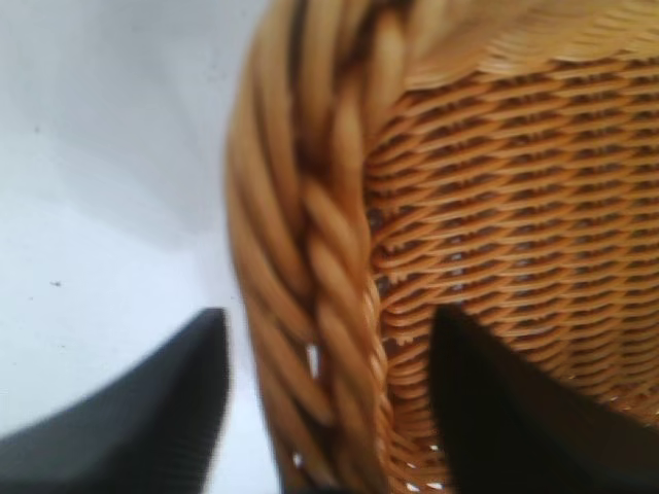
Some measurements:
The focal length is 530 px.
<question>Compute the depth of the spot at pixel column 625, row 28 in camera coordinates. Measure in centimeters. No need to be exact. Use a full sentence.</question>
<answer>The distance from the camera to the spot at pixel column 625, row 28 is 14 centimeters.</answer>
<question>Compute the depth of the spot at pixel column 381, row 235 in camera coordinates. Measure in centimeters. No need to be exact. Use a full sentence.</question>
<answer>The distance from the camera to the spot at pixel column 381, row 235 is 14 centimeters.</answer>
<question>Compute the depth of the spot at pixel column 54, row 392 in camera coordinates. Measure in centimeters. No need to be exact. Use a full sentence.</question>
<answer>The distance from the camera to the spot at pixel column 54, row 392 is 16 centimeters.</answer>
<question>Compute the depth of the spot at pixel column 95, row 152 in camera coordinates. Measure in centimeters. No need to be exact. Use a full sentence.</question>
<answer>The distance from the camera to the spot at pixel column 95, row 152 is 14 centimeters.</answer>
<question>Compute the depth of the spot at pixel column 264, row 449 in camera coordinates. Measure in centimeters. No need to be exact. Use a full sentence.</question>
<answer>The distance from the camera to the spot at pixel column 264, row 449 is 18 centimeters.</answer>
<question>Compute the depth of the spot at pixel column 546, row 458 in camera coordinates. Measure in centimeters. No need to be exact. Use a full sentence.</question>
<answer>The distance from the camera to the spot at pixel column 546, row 458 is 6 centimeters.</answer>
